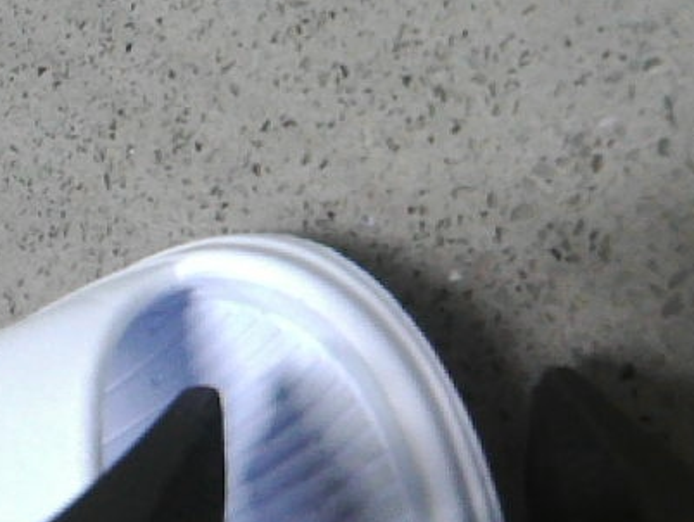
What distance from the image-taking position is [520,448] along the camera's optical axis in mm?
131

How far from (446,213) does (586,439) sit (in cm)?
6.3

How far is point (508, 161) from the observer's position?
5.71 inches

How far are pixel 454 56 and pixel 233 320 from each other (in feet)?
0.210

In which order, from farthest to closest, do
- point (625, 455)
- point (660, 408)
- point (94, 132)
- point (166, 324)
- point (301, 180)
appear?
1. point (94, 132)
2. point (301, 180)
3. point (166, 324)
4. point (660, 408)
5. point (625, 455)

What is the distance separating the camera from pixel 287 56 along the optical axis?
0.591 feet

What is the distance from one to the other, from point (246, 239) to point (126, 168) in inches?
2.59

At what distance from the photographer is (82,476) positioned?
0.396 ft

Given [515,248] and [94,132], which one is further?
[94,132]

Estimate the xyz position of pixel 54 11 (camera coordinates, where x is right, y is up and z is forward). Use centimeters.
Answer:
(-7.9, 6.8, 23.0)

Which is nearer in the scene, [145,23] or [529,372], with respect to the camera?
[529,372]

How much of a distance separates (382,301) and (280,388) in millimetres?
24

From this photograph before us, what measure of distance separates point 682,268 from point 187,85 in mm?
119

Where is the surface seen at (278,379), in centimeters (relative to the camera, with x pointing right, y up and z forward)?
(-1.1, -1.8, 13.4)

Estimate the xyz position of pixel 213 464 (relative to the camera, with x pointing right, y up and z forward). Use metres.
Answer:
(-0.016, -0.025, 0.105)

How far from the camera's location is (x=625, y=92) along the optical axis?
137 mm

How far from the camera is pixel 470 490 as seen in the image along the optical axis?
0.111 meters

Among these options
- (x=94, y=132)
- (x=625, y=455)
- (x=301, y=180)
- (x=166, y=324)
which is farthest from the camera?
(x=94, y=132)

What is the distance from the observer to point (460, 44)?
0.157 metres

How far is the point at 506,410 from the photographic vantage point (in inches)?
5.27

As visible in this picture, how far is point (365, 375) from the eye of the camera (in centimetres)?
12.2

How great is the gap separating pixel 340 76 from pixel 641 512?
11.3cm

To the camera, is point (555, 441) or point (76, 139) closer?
point (555, 441)
